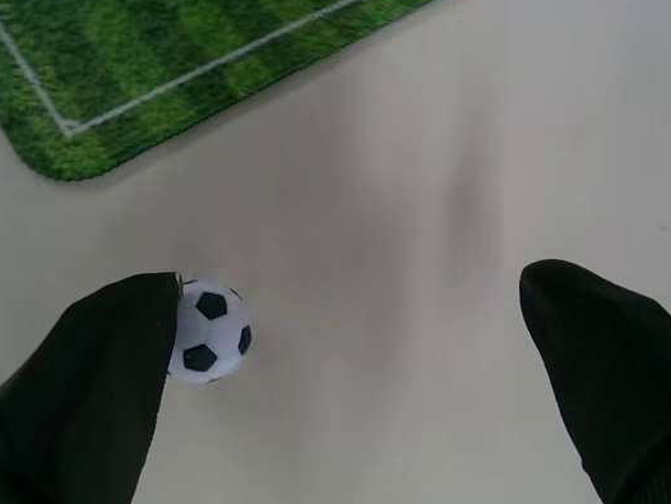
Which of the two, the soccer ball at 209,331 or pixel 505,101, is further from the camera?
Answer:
Comparing pixel 505,101 and the soccer ball at 209,331, the more distant object is pixel 505,101.
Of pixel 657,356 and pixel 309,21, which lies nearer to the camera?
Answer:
Of the two, pixel 657,356 and pixel 309,21, the one nearest the camera is pixel 657,356.
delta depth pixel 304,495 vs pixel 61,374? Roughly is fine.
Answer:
Along the optical axis, pixel 304,495 is offset behind pixel 61,374 by 5 cm.
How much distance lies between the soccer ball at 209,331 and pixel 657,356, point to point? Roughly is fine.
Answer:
The straight-line distance between the soccer ball at 209,331 and pixel 657,356 is 8 cm.
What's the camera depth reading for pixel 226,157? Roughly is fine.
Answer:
The z-distance from the camera to pixel 226,157 is 14 cm.
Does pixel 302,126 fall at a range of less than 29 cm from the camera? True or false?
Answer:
true
